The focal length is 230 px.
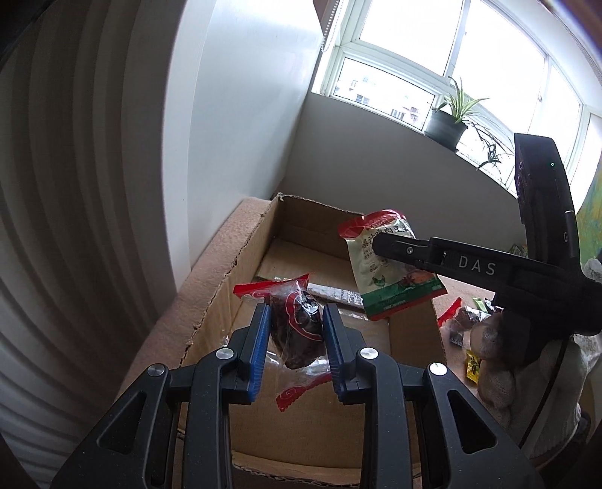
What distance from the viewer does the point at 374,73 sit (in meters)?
1.08

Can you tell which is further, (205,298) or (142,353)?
(205,298)

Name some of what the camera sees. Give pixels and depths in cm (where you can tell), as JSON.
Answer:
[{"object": "potted plant", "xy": [448, 124], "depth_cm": 57.9}, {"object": "open cardboard box", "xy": [215, 303], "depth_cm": 13.4}, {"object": "clear red-edged date packet", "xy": [297, 331]}, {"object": "pouch", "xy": [391, 290], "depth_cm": 16.0}]

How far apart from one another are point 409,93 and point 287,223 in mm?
1470

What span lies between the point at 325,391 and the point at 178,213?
182 millimetres

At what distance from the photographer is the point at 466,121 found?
1.813 feet

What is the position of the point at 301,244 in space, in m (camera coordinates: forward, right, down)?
(0.296, 0.007, -0.007)

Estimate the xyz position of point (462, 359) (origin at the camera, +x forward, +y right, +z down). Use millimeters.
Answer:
(213, 210, 138)

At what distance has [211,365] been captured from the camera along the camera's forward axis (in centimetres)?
7.2

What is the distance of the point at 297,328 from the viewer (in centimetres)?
11.1

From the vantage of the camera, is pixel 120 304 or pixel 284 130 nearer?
pixel 120 304

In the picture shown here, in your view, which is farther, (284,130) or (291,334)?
(284,130)

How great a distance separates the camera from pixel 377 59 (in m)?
0.99

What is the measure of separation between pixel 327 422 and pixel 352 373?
10.5 centimetres

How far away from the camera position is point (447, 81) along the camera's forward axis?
952mm

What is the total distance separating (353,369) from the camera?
74mm

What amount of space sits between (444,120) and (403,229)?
711 mm

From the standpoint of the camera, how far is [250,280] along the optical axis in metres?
0.22
